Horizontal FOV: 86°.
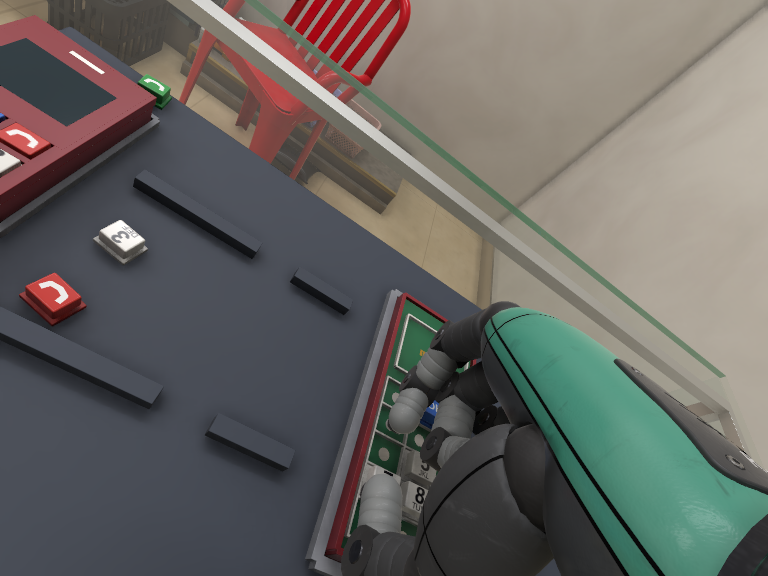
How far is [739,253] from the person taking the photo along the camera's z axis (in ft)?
3.252

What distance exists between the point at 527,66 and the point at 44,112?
6.094 feet

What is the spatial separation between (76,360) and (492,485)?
14.7cm

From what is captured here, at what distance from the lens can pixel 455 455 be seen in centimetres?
10.2

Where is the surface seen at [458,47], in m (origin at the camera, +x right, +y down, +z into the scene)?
(0.304, -0.980, 1.682)

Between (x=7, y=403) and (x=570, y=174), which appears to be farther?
(x=570, y=174)

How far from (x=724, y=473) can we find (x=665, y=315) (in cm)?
120.3

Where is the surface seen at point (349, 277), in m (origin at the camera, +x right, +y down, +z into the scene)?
(-0.021, -0.006, 0.255)

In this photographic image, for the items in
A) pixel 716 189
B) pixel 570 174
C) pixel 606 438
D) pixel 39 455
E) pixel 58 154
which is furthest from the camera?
pixel 570 174

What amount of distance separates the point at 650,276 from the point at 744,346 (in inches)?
13.54

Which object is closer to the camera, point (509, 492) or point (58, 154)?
point (509, 492)

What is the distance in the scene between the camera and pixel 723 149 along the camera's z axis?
120.6 cm

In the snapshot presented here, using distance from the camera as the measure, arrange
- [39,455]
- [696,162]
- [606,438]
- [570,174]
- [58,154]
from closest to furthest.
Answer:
[606,438] < [39,455] < [58,154] < [696,162] < [570,174]

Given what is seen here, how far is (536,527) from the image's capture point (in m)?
0.085

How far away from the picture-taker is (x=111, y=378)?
0.151 meters

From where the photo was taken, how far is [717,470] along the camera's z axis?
7.0cm

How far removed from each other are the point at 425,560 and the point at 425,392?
8.5 cm

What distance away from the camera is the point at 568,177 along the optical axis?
1.867 m

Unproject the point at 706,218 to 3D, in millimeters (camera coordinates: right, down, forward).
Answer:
(879, -189, 1125)

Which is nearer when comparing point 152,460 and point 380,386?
point 152,460

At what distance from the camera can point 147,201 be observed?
0.204 meters

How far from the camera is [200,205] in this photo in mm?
212

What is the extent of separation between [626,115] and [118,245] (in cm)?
203.2
